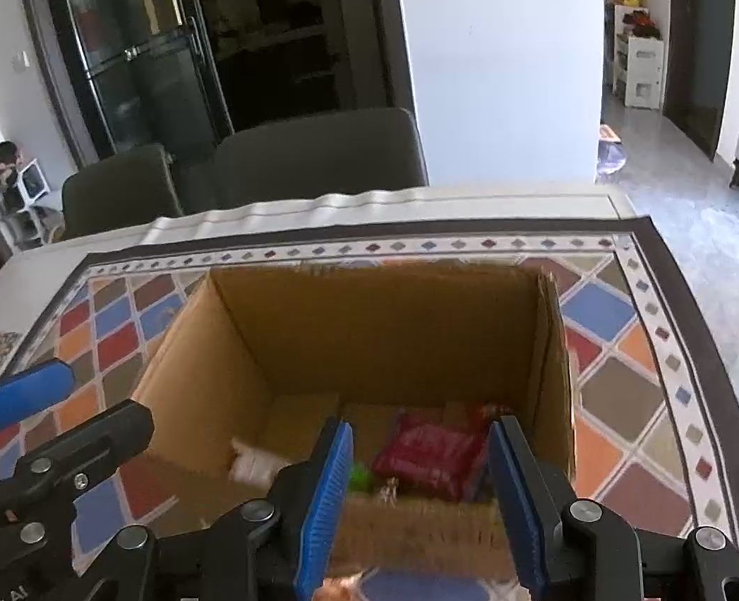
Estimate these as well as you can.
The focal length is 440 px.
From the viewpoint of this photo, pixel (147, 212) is 34.2 inches away.
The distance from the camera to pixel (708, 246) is 57.5 inches.
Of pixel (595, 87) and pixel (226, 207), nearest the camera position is pixel (226, 207).
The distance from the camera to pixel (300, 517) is 2.9 inches.
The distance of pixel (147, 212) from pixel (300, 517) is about 37.9 inches.
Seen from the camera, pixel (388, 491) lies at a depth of 11.7 inches.
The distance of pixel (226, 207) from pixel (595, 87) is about 44.3 inches.
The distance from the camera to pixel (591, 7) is 36.6 inches.
